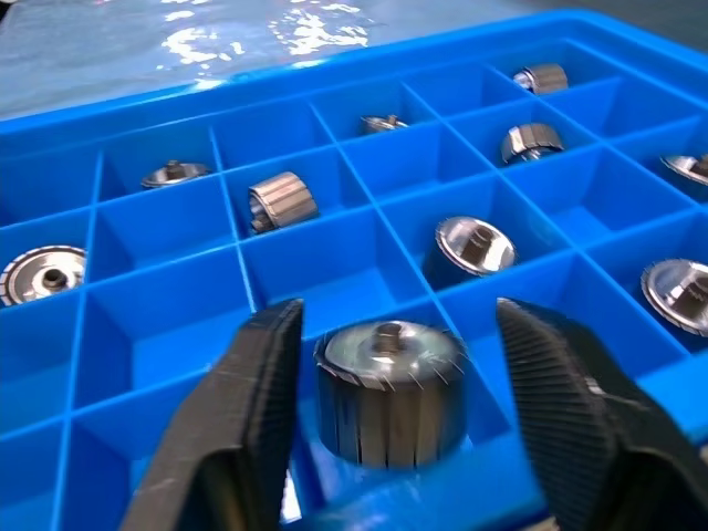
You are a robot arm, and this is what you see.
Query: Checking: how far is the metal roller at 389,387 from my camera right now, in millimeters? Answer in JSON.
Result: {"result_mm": 89}
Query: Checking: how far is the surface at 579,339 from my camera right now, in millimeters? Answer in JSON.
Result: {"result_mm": 77}
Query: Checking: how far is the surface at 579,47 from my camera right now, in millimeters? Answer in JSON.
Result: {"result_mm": 251}
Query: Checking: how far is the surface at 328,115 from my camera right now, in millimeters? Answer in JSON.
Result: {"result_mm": 237}
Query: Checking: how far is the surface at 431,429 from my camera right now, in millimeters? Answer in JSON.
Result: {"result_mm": 92}
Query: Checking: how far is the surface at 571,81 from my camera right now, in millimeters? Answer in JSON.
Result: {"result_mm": 257}
